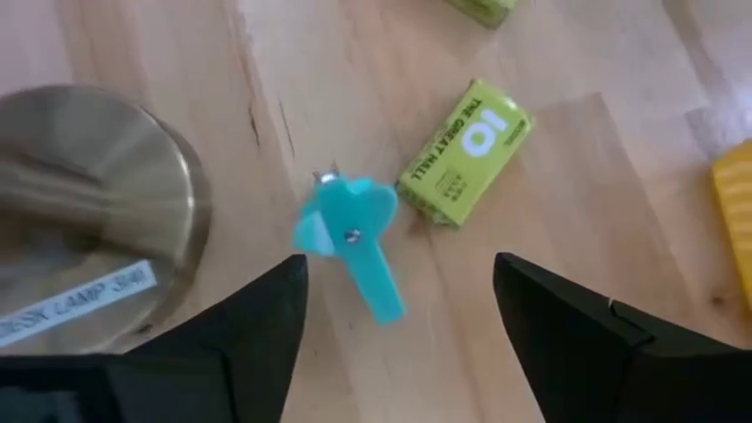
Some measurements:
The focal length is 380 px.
Prompt: Should I advise someone starting from the desk lamp at x=88, y=212 to search to the right in the image for the teal stapler remover at x=354, y=240?
Response: Yes.

Prompt: To list the teal stapler remover at x=354, y=240 ahead of the desk lamp at x=88, y=212 when naming things across the image from one edge to the other, which edge, right or left, do you begin at?
Response: Right.

